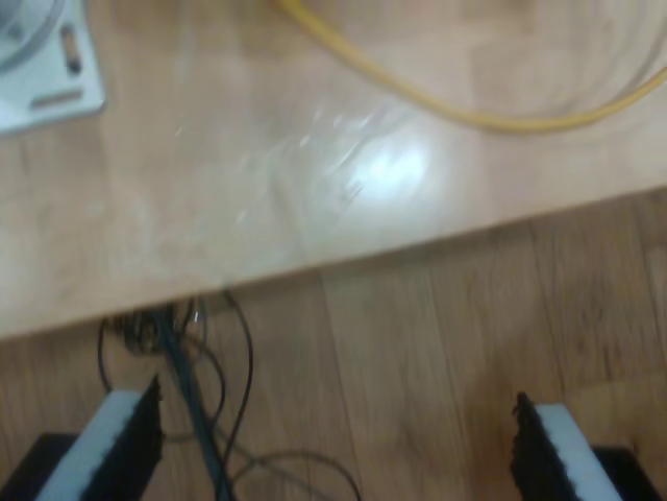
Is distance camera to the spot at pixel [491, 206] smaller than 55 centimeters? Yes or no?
Yes

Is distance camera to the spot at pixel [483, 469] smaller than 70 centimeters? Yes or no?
No

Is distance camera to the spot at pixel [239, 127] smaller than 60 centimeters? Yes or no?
Yes

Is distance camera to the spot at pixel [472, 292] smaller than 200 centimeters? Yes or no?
Yes

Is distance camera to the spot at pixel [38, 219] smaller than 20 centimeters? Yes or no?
No

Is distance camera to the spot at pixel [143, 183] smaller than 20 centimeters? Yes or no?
No

